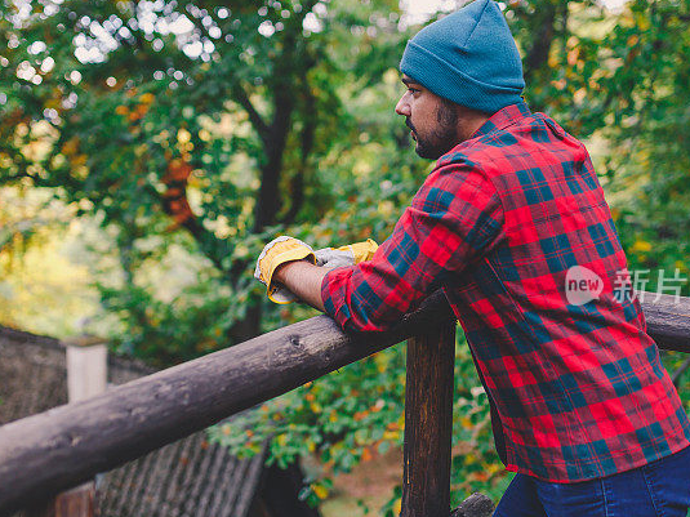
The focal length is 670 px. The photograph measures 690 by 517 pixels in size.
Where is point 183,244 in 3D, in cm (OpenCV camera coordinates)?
(-270, -23, 1114)

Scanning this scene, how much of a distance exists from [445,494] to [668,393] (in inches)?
31.2

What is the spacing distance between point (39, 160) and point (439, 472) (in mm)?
7341

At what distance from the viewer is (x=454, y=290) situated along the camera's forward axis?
1494 mm

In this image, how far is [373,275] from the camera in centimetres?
147

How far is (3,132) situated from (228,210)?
9.20 feet

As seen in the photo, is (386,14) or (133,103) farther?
(386,14)

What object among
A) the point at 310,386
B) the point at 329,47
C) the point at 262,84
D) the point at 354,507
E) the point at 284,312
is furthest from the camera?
the point at 354,507

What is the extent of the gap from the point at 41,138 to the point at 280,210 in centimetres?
410

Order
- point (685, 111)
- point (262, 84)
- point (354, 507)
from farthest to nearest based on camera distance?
point (354, 507) > point (262, 84) > point (685, 111)

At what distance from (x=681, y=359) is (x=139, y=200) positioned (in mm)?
5383

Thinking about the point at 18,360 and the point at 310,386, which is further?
the point at 18,360

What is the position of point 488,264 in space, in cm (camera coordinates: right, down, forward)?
(31, 1, 143)

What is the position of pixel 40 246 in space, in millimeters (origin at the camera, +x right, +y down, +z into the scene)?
(-4914, -184, 10696)

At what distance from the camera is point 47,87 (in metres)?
6.56

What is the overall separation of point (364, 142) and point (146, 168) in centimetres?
547

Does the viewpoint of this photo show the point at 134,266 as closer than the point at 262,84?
No

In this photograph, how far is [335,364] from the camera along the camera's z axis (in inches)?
60.7

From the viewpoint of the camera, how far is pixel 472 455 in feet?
12.5

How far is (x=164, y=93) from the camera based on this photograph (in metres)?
6.90

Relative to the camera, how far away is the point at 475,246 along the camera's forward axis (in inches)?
54.7

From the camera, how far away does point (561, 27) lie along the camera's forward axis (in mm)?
6510

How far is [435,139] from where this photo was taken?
1685 millimetres
